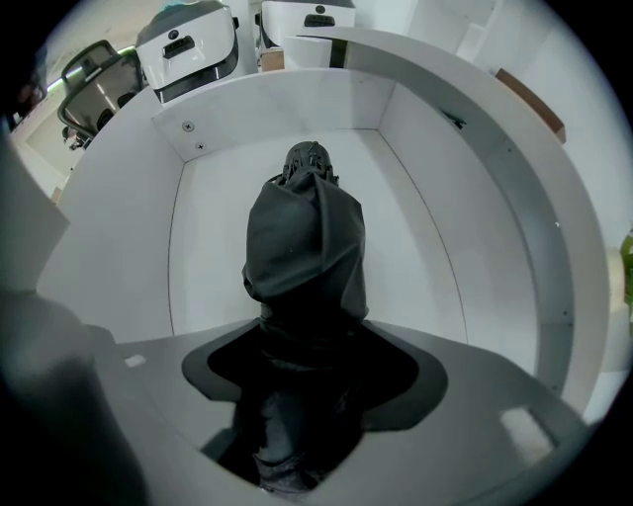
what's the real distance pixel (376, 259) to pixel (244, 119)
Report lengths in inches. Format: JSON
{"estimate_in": 8.2}
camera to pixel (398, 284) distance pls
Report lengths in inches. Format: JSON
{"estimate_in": 4.7}
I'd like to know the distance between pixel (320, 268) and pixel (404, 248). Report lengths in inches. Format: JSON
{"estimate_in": 3.9}
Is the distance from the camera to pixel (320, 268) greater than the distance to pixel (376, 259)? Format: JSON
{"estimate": false}
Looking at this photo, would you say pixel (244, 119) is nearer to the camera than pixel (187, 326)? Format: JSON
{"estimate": false}
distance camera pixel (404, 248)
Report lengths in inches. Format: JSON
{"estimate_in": 5.0}
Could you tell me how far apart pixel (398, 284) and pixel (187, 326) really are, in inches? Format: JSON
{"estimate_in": 7.8}
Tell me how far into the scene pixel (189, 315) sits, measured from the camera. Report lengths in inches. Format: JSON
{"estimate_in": 4.3}
